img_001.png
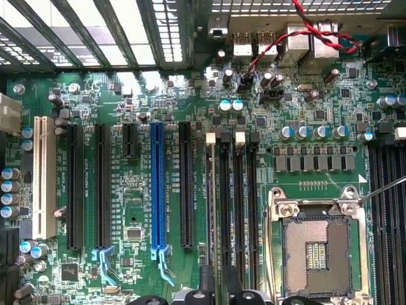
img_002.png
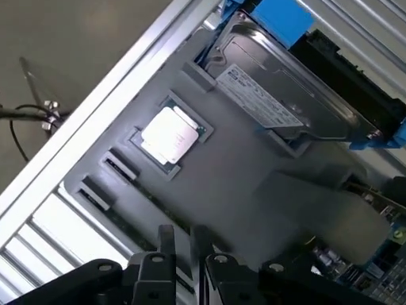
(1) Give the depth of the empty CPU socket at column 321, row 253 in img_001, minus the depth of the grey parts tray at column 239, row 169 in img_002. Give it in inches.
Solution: -3.6 inches
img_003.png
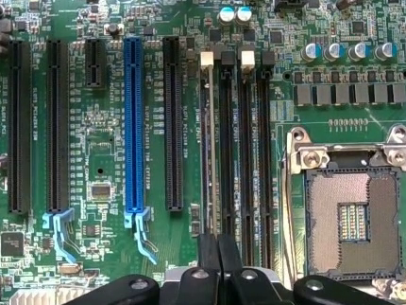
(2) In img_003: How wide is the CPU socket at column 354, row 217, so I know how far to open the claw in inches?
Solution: roughly 2.0 inches
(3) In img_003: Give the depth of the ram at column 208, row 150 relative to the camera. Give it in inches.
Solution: roughly 7.9 inches
